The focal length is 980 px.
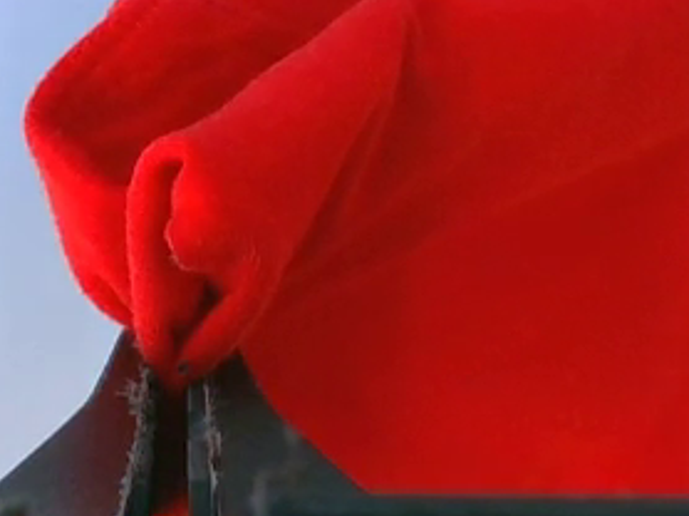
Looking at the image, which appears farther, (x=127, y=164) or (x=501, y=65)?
(x=501, y=65)

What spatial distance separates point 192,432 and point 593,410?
0.363 feet

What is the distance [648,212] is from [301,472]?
0.128 meters

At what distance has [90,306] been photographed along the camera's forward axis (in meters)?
0.466

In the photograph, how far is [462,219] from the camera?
0.568 feet

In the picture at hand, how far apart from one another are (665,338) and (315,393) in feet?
0.263

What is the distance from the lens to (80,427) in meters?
0.100

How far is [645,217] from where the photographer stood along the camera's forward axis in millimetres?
197

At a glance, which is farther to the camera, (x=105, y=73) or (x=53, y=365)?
(x=53, y=365)

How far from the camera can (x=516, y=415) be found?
182 mm

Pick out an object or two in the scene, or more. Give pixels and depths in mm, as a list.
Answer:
- folded bright red t-shirt (601, 167): 190 mm

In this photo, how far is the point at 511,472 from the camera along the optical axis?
181 millimetres

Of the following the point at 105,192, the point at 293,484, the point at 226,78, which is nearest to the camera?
the point at 293,484

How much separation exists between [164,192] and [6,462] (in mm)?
369

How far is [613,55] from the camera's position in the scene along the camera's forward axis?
0.182 m

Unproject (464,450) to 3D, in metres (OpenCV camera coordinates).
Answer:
(0.020, 0.033, 0.175)

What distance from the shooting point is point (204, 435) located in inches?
3.85

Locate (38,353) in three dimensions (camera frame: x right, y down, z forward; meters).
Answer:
(-0.145, 0.045, 0.448)
